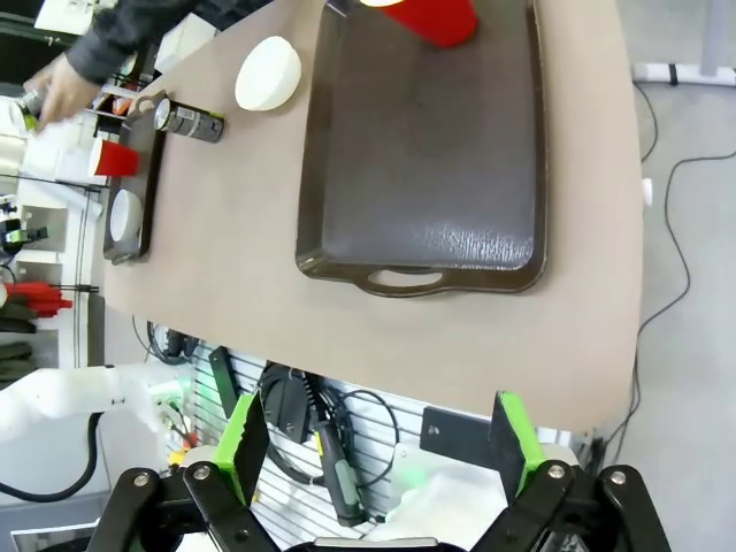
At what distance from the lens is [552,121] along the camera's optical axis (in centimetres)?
33.3

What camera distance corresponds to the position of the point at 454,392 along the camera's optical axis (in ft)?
1.262

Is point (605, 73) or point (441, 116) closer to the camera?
point (605, 73)

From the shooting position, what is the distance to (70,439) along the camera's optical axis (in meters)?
3.314

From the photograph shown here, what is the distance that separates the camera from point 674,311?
94.8cm

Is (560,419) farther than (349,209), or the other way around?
(349,209)

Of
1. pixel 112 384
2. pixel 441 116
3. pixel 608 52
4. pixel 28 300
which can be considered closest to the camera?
pixel 608 52

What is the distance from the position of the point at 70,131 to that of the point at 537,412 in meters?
4.808

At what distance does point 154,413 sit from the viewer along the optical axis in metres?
0.904

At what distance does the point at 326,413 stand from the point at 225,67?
2.096ft

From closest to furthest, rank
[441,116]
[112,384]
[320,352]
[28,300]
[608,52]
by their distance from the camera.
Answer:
[608,52], [441,116], [320,352], [112,384], [28,300]

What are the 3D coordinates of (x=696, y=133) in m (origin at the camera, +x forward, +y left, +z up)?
(0.896, -0.937, 0.439)

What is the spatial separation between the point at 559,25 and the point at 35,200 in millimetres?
4704

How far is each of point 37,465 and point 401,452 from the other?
449.7 cm

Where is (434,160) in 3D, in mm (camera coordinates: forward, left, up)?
(401, -60, 124)

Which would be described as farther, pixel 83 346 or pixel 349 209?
pixel 83 346

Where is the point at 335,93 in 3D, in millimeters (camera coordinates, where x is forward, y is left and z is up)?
(486, 48, 240)

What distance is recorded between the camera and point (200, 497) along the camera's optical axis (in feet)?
0.281

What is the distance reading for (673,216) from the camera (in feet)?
3.128

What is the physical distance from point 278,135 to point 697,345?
1147mm

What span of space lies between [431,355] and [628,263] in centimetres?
20.3

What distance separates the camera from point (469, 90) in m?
0.378

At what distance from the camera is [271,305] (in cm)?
54.6
